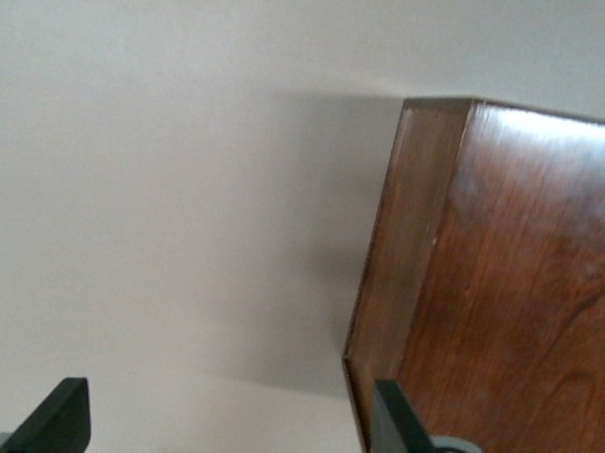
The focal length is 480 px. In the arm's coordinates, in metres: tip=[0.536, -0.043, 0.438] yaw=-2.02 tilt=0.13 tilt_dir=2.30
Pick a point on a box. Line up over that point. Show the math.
Box: at (530, 317)
Spot straight below the gripper: (269, 200)
Error right in the picture ≈ 0.221 m
Error up in the picture ≈ -0.069 m
Picture right, in the arm's axes = (cos(yaw), sin(yaw)) = (cos(-2.02), sin(-2.02)) = (-0.434, -0.901)
Picture up, in the arm's axes = (-sin(yaw), cos(yaw)) = (0.901, -0.434)
Move = error right × picture right + error up × picture up = 0.221 × (-0.434, -0.901) + (-0.069) × (0.901, -0.434) = (-0.158, -0.169) m
Target = tip + move = (0.536, -0.043) + (-0.158, -0.169) = (0.378, -0.212) m
Distance to move = √((-0.158)² + (-0.169)²) = 0.231 m
Lined up already (within 0.02 m)? 0.231 ≥ 0.02, so no
